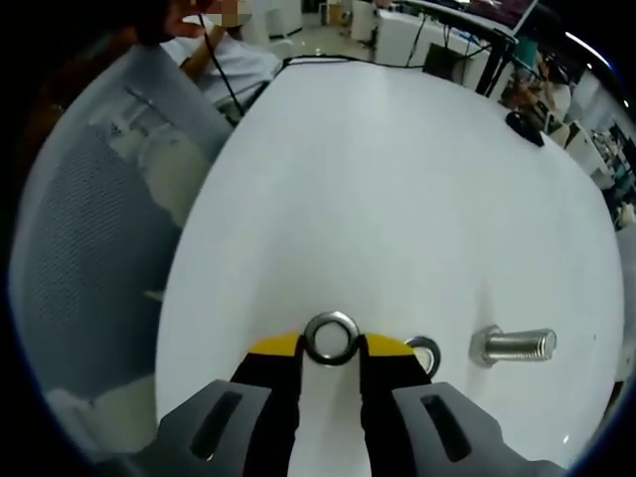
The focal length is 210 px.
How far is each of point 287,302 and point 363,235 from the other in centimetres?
6.9

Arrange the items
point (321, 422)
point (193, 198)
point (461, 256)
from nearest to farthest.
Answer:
point (321, 422) → point (461, 256) → point (193, 198)

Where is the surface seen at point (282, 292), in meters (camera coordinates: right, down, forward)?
(-0.027, 0.033, 0.134)

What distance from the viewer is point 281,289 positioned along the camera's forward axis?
135 mm

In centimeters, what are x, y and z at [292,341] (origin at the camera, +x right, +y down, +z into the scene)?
(-1.6, 4.8, 9.5)

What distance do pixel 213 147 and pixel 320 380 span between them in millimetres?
241

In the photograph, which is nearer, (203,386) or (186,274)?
(203,386)

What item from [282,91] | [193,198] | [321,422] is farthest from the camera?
[282,91]

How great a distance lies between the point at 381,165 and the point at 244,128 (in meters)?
0.155

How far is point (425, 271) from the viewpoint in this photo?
13.6 centimetres

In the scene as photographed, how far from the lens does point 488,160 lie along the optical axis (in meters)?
0.180

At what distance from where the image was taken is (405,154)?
17.8 cm

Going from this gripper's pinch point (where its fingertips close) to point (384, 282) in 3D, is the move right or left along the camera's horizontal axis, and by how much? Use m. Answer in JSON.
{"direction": "right", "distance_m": 0.035}

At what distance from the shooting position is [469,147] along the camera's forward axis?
18.7cm

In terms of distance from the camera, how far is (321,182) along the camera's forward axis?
0.166 metres

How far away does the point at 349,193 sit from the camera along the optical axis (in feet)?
0.529

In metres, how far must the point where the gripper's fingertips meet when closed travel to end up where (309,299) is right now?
0.030

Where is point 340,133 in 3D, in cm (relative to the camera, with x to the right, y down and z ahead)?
(1.6, -10.8, 19.0)

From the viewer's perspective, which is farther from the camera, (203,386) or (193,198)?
(193,198)

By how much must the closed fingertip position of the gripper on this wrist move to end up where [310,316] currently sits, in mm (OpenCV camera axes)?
(-13, -15, 2)

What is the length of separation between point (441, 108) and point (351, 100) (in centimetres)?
13.1

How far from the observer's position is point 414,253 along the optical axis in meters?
0.141

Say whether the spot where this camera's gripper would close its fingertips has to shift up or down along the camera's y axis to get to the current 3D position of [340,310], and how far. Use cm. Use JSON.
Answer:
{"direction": "up", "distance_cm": 1.9}

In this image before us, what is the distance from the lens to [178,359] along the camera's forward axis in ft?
0.374

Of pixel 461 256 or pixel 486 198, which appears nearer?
pixel 461 256

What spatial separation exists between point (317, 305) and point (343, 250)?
1.60 inches

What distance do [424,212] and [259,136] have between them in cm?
17.5
